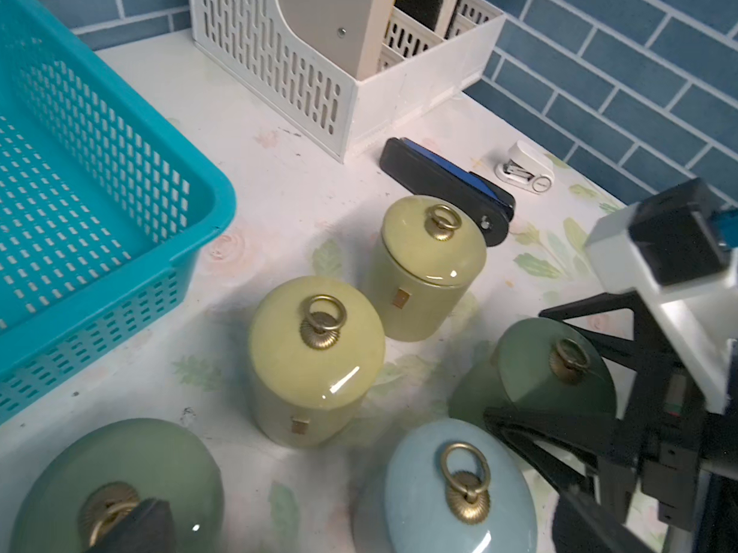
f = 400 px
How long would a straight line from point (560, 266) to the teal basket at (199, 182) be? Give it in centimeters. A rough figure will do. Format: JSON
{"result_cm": 37}
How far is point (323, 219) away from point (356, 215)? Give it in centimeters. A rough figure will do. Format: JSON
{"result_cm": 4}
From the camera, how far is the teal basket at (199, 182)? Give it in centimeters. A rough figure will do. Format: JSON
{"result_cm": 25}
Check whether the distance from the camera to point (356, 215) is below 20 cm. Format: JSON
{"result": false}
